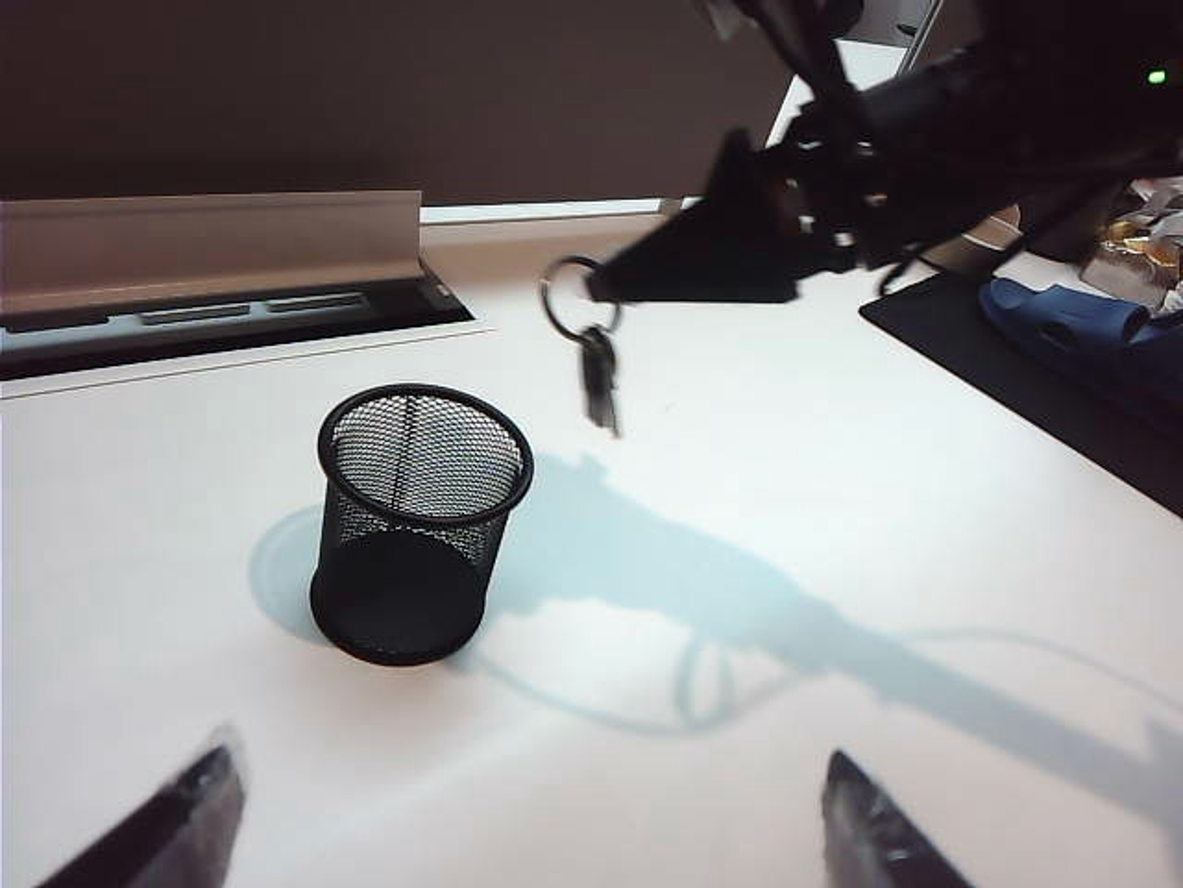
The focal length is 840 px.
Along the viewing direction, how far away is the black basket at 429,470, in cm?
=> around 40.8 centimeters
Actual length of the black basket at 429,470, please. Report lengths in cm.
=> around 12.8 centimeters
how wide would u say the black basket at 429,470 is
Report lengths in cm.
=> around 7.5 centimeters
